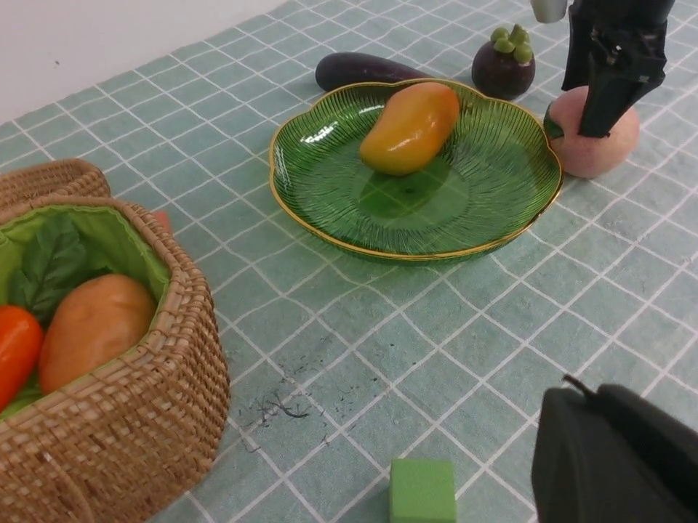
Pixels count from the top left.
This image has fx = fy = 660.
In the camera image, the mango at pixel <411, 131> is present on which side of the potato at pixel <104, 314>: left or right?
right
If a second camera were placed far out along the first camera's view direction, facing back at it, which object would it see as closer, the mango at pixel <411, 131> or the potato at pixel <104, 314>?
the mango
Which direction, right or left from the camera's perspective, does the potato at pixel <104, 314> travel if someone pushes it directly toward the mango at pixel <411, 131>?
right
